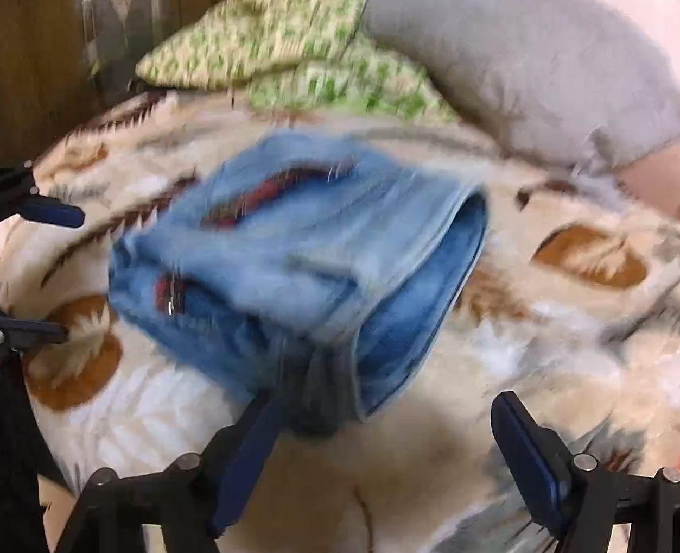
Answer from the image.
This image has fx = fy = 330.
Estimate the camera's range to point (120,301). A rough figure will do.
About 0.19 meters
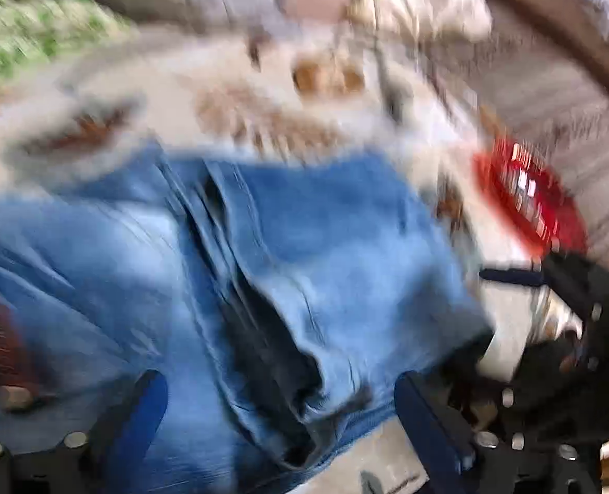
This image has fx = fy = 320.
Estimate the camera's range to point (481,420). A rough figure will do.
About 0.21 meters
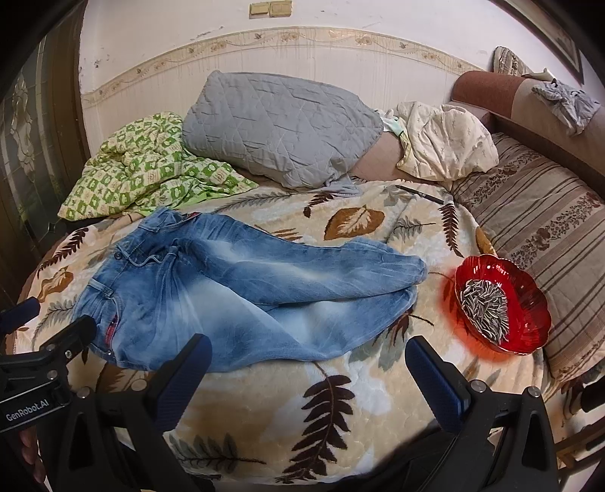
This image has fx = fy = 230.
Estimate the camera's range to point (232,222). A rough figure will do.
About 0.43 meters
